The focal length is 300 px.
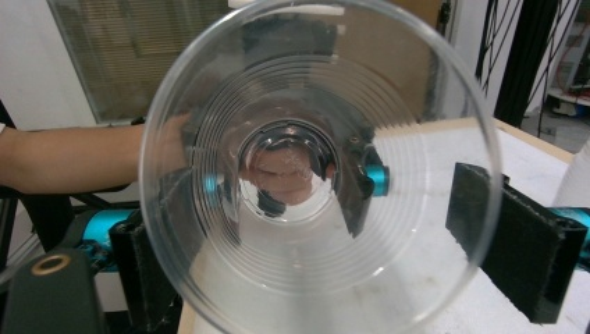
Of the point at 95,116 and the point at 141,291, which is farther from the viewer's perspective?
the point at 95,116

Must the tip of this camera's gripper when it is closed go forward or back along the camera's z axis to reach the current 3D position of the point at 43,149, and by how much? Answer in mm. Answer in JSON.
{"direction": "forward", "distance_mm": 254}

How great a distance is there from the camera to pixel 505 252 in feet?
0.248

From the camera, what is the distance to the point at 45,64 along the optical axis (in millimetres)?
1740

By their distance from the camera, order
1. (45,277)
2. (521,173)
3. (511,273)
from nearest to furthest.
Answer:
(45,277) < (511,273) < (521,173)

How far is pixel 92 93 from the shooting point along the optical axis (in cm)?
185.7

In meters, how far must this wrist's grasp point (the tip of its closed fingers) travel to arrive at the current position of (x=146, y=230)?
0.062

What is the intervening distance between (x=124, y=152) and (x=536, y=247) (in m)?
0.405

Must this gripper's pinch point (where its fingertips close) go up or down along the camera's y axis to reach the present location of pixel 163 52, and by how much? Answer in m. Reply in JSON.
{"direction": "up", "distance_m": 0.706}

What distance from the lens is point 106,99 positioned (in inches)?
74.48

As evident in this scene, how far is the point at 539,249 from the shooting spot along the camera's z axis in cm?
6.6

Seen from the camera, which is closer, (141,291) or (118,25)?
(141,291)

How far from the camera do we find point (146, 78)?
6.189ft

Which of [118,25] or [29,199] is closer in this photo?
[29,199]

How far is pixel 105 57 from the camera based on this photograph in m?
1.775

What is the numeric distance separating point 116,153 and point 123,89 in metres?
1.797

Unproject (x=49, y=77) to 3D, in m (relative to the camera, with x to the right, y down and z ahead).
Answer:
(-1.449, -0.528, 1.774)

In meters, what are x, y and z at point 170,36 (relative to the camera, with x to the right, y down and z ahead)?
(-0.747, -0.781, 1.813)

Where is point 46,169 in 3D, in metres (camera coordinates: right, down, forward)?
(-0.303, 0.003, 0.367)

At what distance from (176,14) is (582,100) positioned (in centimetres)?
271.6

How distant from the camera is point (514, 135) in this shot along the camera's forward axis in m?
0.527

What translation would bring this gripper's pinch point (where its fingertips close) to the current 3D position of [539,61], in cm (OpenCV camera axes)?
(96.4, -42.3, 108.1)

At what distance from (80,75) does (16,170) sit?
180.1cm

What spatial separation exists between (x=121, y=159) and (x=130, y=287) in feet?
1.160

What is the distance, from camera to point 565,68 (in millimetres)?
2099

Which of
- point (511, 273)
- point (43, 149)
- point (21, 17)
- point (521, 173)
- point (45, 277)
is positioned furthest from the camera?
point (21, 17)

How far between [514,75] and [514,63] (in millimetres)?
51
